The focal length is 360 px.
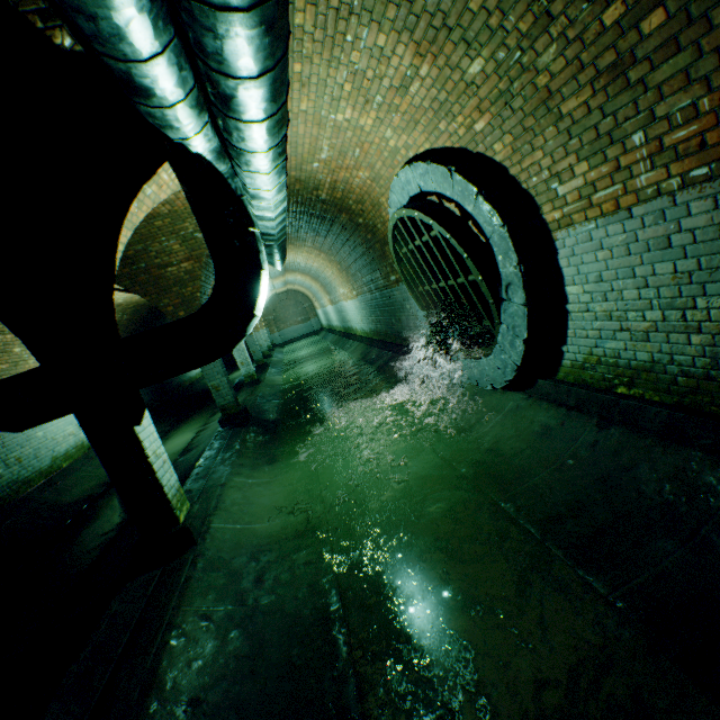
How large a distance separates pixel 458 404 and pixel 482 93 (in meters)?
4.06

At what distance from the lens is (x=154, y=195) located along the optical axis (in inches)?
177

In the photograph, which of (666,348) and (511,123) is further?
(511,123)

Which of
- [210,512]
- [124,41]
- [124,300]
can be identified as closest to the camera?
[124,41]

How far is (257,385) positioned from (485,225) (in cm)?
1125

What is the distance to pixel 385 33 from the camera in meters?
3.19

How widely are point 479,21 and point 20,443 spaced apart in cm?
1160

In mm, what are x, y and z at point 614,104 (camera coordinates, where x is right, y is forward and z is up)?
(1764, 2492, 1772)

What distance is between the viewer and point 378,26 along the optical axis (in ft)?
10.3

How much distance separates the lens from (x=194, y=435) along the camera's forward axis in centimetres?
1123

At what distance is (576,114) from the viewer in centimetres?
276

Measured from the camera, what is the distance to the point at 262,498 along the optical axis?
4977mm

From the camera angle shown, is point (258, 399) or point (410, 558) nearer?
point (410, 558)

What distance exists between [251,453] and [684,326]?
244 inches

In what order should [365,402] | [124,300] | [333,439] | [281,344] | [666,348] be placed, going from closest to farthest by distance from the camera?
[666,348] < [333,439] < [365,402] < [124,300] < [281,344]

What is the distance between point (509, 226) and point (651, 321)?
1562 millimetres

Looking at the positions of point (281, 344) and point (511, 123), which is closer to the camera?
point (511, 123)

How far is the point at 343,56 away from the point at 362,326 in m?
11.1

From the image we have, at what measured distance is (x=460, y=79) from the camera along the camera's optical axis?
3.30 metres

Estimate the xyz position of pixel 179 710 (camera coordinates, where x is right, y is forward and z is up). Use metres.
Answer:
(-1.13, 2.26, -2.20)

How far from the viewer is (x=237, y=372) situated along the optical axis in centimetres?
2588

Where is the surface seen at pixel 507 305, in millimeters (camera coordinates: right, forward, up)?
(1711, 4164, 631)

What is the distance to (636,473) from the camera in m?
2.97
